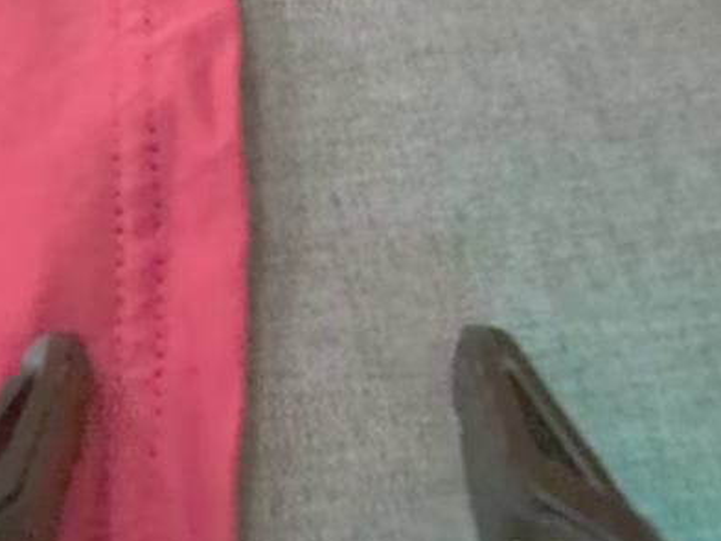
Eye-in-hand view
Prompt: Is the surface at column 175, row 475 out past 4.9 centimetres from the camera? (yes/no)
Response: yes

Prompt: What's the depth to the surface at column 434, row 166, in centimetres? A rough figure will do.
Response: approx. 12 centimetres

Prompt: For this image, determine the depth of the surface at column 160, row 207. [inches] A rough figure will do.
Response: approx. 4 inches

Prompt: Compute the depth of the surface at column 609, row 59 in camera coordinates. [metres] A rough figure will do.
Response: approx. 0.12 metres

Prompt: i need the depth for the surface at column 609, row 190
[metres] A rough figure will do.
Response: approx. 0.11 metres

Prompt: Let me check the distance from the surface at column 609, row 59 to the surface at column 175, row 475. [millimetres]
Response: approx. 78 millimetres

